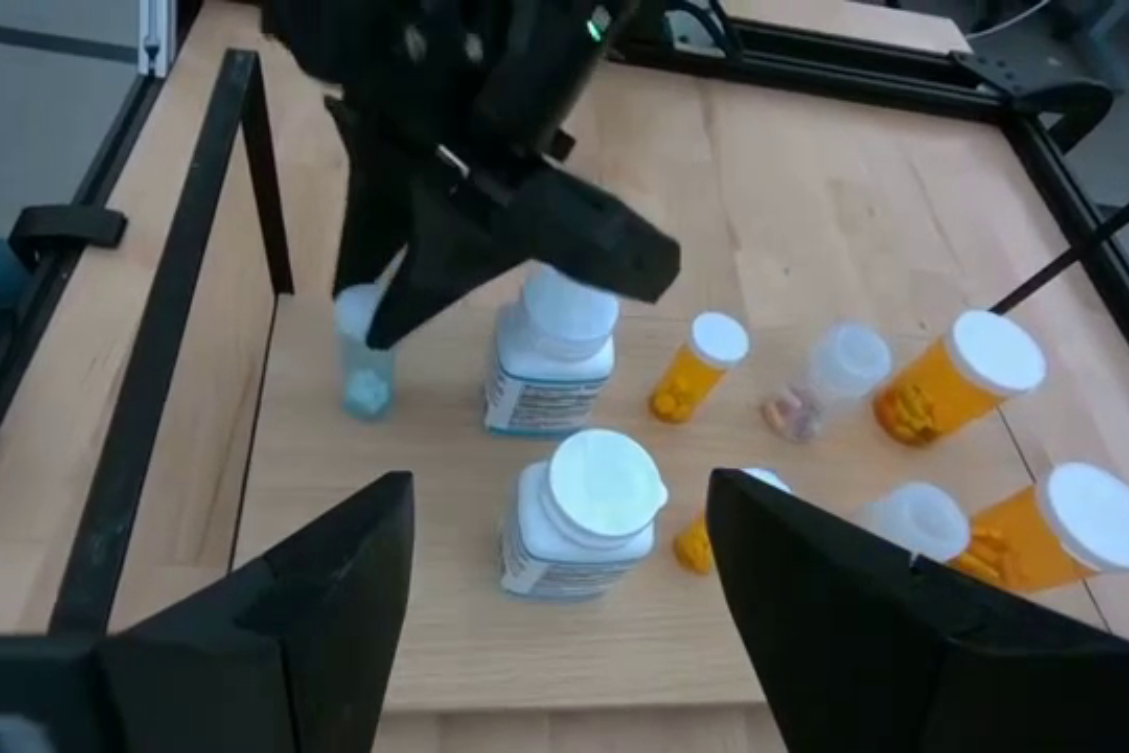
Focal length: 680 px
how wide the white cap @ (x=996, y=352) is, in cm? 4.4 cm
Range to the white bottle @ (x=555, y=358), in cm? 26.9 cm
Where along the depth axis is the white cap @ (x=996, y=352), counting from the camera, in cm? 31.2 cm
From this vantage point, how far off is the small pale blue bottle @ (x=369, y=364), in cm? 28.8 cm
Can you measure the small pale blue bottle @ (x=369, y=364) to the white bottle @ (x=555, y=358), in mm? 80 mm
